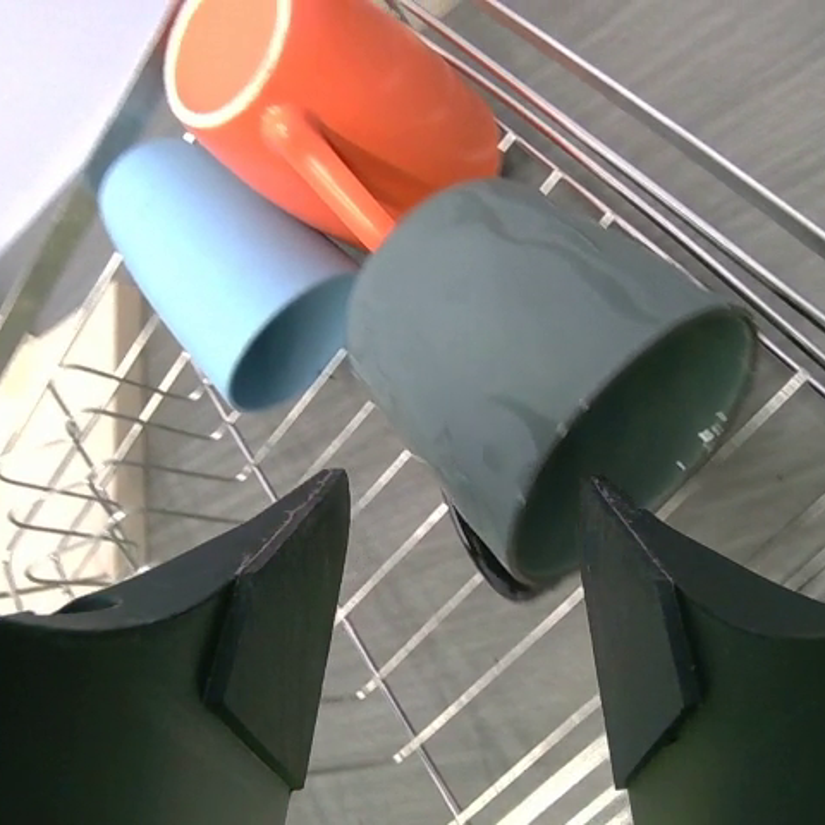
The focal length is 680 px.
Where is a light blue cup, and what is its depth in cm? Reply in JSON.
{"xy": [250, 287], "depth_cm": 24.4}
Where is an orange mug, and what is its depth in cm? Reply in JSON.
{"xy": [318, 98], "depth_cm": 19.2}
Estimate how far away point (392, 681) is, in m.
0.307
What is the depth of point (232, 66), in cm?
20.3
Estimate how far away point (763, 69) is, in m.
0.240
